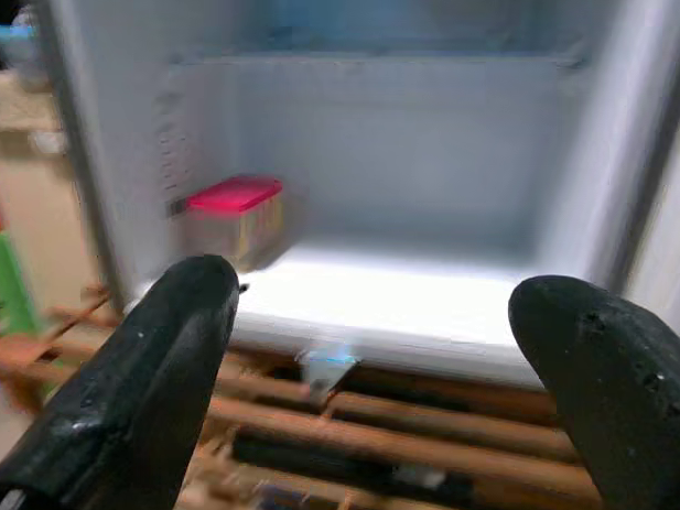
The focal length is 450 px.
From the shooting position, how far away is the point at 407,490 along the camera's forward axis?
427mm

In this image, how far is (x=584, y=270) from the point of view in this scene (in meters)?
0.292

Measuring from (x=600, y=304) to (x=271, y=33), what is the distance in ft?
1.844

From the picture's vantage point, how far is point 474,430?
11.98 inches

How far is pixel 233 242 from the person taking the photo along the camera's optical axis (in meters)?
0.404

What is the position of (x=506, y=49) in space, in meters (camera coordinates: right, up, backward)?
(0.192, 0.238, -0.507)

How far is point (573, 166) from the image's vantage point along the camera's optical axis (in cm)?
32.5

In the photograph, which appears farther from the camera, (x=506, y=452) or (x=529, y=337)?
(x=506, y=452)

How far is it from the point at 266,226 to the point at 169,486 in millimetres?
365

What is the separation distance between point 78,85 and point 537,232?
1.295 ft

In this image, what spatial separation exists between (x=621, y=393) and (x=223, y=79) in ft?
1.516

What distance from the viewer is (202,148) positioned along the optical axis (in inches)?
17.47

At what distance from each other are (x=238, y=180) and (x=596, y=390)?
41.7 centimetres

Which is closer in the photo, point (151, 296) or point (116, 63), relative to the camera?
point (151, 296)

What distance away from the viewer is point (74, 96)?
12.46 inches

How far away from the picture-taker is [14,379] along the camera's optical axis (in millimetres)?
370

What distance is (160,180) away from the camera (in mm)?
394

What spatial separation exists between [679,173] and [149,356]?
0.803 feet

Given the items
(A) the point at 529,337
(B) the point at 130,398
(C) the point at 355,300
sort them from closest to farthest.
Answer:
(B) the point at 130,398
(A) the point at 529,337
(C) the point at 355,300

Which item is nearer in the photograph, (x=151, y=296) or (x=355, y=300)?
(x=151, y=296)

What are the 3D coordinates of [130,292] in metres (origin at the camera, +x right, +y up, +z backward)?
(-0.181, -0.032, -0.384)

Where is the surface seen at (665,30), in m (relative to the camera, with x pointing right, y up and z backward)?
(0.164, 0.113, -0.221)

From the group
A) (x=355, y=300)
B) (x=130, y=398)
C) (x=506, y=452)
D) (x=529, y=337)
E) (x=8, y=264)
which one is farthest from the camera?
(x=8, y=264)
